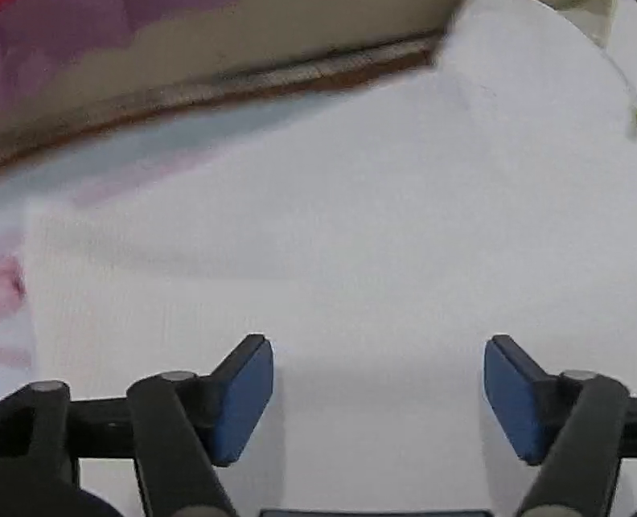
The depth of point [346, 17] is 317 millimeters.
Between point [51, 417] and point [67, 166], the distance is 227 millimeters.
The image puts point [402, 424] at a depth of 199 millimeters.
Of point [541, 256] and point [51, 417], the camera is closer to point [51, 417].
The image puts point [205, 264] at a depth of 241 millimeters.
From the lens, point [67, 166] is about 285 millimeters away.
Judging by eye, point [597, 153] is 269 millimeters from the camera.
